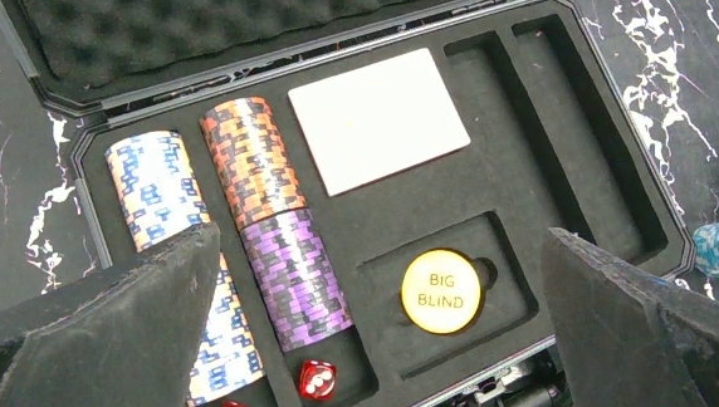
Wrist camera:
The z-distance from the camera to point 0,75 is 34.0 cm.
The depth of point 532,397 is 34.1 cm.
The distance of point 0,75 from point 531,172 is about 34.0 cm.
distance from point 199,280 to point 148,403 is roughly 3.3 cm
